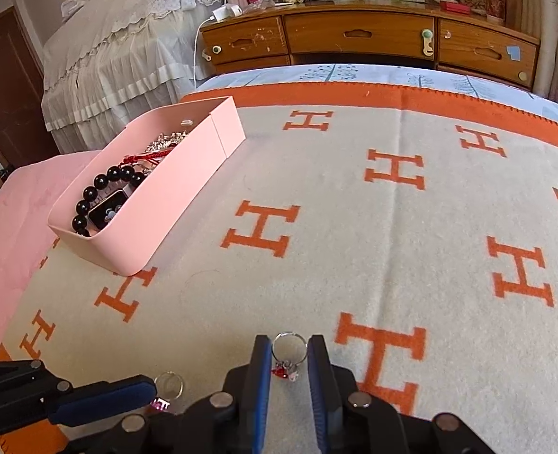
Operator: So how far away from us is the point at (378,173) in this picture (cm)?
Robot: 20.8
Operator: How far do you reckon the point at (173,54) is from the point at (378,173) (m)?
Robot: 1.149
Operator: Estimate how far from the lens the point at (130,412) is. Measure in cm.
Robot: 12.2
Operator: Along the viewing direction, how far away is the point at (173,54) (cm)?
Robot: 98.5
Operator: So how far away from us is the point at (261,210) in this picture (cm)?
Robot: 20.6
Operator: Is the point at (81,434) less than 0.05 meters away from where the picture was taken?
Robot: no
